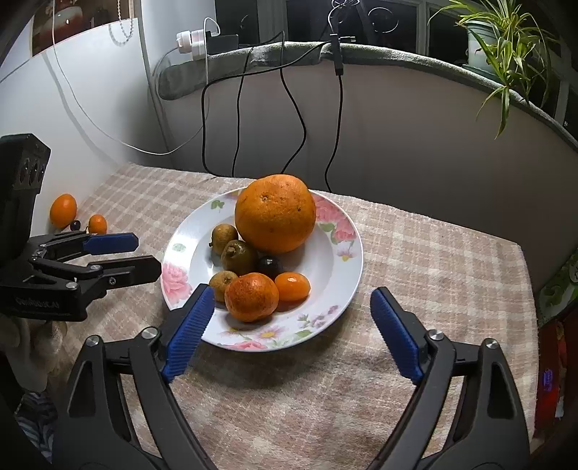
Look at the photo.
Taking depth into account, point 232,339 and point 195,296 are 2.2 inches apart.
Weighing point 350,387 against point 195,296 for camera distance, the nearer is point 195,296.
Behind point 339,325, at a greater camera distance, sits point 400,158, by 6.7 inches.
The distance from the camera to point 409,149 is 12.4 inches.
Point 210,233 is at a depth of 8.7 inches.
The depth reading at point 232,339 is 5.2 inches.
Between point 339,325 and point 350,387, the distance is 2.0 inches.
